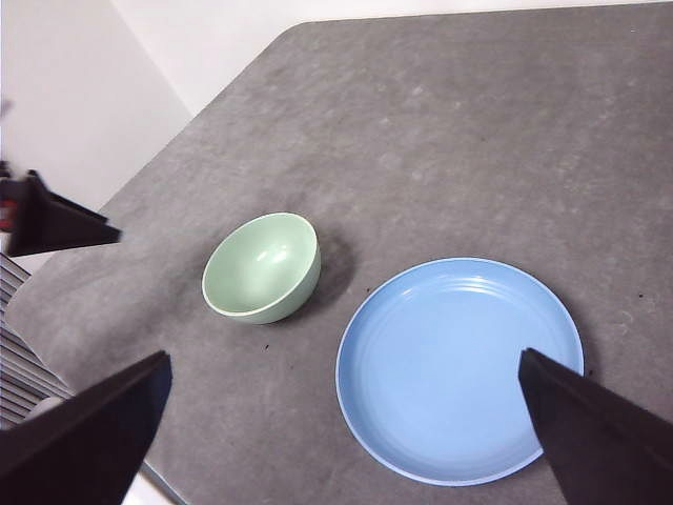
Which one is farther, camera-wise: the green bowl at pixel (260, 274) or the blue plate at pixel (431, 399)? -> The green bowl is further away.
will need to grip the green bowl at pixel (260, 274), how wide is it
I need it in cm. -> Maybe 13.4 centimeters.
Give the 3D distance separating the green bowl at pixel (260, 274) and the blue plate at pixel (431, 399). I need it in cm. -> About 26.2 centimeters apart.
